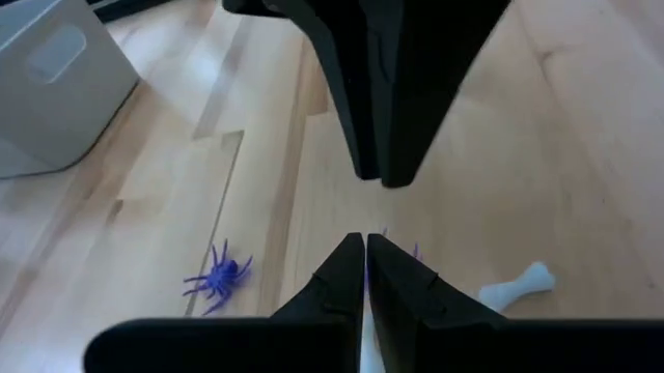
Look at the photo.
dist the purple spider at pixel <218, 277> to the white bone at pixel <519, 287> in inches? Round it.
Estimated: 5in.

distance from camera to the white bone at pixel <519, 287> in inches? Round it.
Its depth is about 5in.

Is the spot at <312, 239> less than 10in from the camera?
yes

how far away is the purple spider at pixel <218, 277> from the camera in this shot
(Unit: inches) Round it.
Maybe 6in.

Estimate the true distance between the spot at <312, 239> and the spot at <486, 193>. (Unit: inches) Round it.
It's about 3in.

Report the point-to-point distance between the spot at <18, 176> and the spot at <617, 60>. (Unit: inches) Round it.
About 17in.

